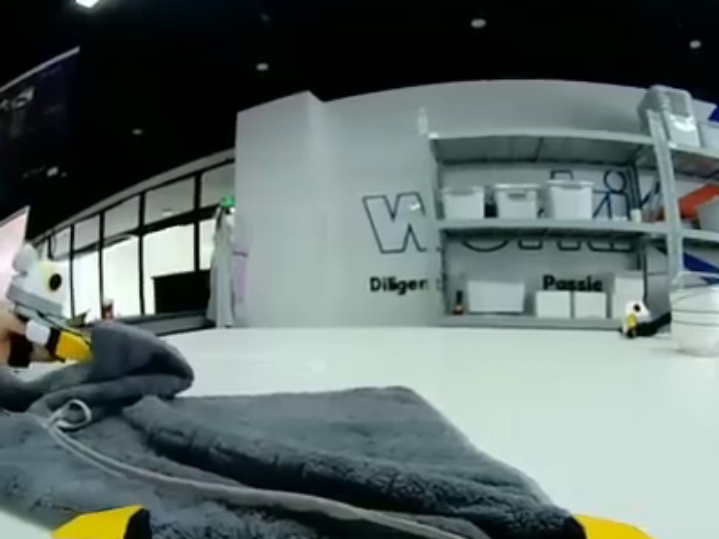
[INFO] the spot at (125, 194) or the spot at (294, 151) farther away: the spot at (125, 194)
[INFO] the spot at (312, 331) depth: 1.09 m
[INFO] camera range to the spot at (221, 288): 2.77 m
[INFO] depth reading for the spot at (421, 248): 2.80 m
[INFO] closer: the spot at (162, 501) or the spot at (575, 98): the spot at (162, 501)
